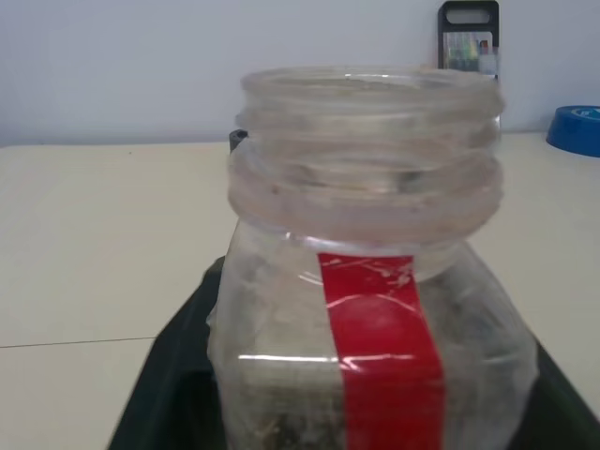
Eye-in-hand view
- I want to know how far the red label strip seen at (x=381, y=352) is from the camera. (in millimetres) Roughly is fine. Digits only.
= 70
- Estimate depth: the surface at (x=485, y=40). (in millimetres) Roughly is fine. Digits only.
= 499
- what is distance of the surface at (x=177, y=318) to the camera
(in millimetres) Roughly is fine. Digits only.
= 73
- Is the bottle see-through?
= Yes, the bottle is made of clear plastic.
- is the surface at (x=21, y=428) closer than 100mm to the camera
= No.
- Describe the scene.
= A clear plastic bottle or jar with a threaded neck and a red strip down its front fills the middle of the view, with dark gripper parts behind it. Beyond it is a pale tabletop against a plain light wall. A blue ring-shaped object and a black-framed item stand toward the back on the right.
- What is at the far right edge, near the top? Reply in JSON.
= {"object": "blue ring-shaped object, like a roll of tape"}
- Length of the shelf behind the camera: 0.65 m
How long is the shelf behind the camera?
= 0.65 m
